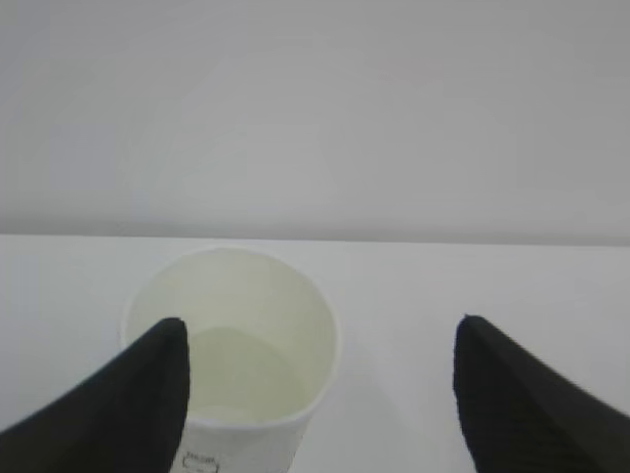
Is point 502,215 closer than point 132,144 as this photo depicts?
No

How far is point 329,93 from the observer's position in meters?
0.401

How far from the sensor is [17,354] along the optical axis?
0.298 metres

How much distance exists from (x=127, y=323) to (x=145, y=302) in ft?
0.056

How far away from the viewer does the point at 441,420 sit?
31.6 centimetres

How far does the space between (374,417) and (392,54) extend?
26.6 centimetres

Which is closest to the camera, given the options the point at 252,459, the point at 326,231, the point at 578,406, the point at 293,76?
the point at 578,406

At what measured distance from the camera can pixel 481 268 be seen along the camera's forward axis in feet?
1.538

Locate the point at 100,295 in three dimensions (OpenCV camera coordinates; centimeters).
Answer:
(-14.8, 4.1, 35.1)

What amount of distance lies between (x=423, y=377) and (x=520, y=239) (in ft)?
0.875

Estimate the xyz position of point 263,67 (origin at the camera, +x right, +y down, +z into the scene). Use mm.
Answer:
(-39, -128, 378)

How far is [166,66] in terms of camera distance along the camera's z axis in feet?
1.190

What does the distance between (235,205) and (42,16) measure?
7.77 inches

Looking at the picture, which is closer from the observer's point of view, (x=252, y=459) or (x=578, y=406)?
(x=578, y=406)

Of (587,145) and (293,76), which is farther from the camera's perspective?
(587,145)

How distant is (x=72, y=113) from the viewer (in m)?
0.370

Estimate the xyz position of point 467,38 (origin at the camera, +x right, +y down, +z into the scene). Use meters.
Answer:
(0.121, -0.157, 0.397)

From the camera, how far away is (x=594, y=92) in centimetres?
45.2

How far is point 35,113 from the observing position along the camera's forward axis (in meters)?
0.364

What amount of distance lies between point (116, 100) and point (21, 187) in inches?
4.21

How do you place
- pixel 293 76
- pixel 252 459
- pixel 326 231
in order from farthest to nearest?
pixel 326 231
pixel 293 76
pixel 252 459

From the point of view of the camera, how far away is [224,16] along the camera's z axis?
0.350 meters

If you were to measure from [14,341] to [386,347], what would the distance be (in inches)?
9.33
